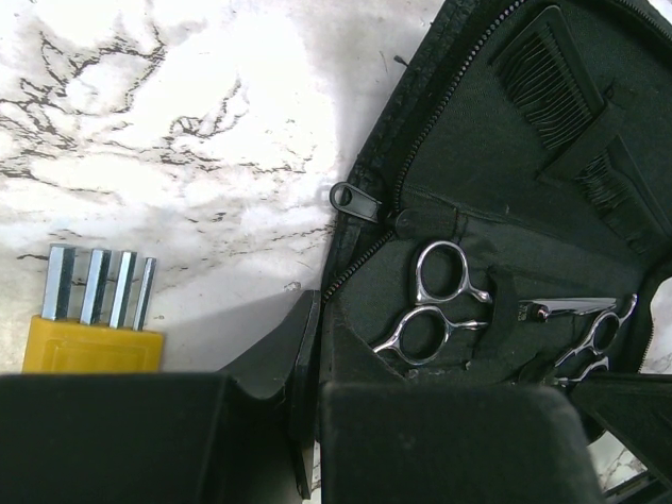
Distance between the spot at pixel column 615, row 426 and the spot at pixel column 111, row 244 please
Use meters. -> 0.245 meters
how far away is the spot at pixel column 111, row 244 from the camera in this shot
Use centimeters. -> 12.1 centimeters
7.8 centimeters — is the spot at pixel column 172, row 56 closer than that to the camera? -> no
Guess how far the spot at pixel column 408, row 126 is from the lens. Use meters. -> 0.149 meters
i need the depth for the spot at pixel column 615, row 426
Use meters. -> 0.210 meters
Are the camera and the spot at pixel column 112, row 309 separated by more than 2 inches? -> yes
